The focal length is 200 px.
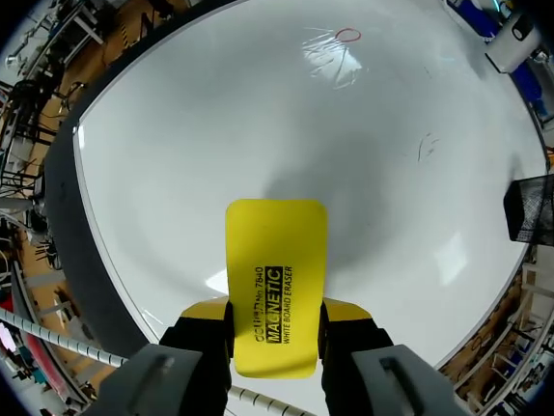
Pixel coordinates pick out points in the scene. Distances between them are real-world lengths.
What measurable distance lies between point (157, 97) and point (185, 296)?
0.209 metres

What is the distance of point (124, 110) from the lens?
0.571 feet

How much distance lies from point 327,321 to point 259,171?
0.399ft

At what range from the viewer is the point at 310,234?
88mm

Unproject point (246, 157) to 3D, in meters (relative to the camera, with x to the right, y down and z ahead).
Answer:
(-0.025, -0.041, 0.163)

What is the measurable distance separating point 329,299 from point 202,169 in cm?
14.0

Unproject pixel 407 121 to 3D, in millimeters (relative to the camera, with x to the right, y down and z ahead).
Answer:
(128, -86, 157)

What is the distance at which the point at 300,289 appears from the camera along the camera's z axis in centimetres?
8.7

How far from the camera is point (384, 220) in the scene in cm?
15.5

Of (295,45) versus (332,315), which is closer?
(332,315)

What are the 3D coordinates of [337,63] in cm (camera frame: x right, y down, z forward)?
(6.1, -14.8, 16.2)

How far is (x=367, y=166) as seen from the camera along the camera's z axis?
0.157 metres

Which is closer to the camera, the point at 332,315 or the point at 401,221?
the point at 332,315

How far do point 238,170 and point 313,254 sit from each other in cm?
10.2

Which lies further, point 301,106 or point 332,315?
point 301,106

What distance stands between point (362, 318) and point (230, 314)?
0.202ft

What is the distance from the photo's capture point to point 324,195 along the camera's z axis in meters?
0.158

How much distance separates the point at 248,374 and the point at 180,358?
6.0cm

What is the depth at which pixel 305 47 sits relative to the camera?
165mm

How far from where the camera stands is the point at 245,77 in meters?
0.166

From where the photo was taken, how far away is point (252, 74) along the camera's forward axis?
0.544 ft
